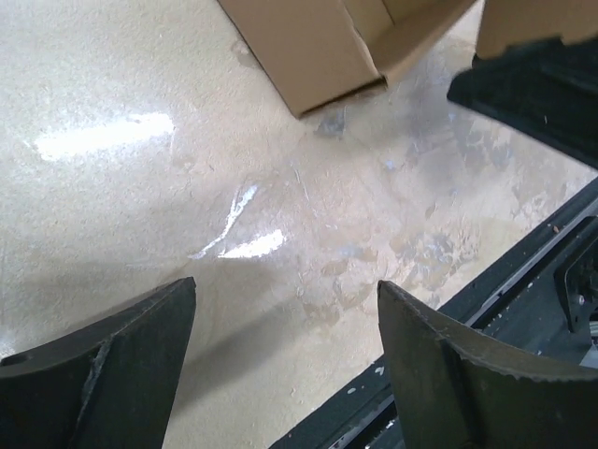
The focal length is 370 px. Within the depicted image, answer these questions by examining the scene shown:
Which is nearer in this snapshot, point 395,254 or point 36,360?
point 36,360

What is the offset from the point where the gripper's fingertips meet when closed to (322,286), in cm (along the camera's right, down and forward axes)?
(1.8, 0.8, 4.9)

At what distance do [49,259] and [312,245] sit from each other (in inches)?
4.52

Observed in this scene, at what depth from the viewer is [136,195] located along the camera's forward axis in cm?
14.4

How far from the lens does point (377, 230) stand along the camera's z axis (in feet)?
0.721

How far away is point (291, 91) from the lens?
169 mm

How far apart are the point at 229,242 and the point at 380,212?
9.9cm

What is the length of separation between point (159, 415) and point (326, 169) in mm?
136

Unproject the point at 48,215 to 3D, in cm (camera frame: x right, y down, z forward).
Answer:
(-9.1, -0.4, 12.7)

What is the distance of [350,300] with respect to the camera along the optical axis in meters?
0.209

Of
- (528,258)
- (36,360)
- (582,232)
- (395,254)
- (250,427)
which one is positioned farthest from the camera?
(582,232)

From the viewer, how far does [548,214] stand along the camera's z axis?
1.155 feet

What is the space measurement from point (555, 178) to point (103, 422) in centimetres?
41.7

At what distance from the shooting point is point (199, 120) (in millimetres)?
157

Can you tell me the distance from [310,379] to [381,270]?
76mm

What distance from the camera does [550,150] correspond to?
1.162 feet

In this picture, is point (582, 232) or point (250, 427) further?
point (582, 232)

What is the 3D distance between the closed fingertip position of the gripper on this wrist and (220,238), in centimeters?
3.9

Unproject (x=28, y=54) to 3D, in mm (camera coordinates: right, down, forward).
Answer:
(-95, -59, 124)

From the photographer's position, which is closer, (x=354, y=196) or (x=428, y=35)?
(x=428, y=35)

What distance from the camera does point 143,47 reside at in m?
0.144

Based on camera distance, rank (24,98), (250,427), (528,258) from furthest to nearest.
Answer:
(528,258)
(250,427)
(24,98)

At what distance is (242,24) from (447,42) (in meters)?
0.167

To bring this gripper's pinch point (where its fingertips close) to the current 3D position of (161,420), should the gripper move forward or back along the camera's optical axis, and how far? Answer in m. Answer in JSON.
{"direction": "back", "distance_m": 0.036}

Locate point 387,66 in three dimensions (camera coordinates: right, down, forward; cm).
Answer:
(3.2, -6.2, 13.9)

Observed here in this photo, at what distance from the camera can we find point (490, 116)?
0.155 metres

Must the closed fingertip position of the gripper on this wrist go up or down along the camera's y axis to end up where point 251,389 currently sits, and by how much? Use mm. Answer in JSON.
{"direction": "down", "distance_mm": 53}
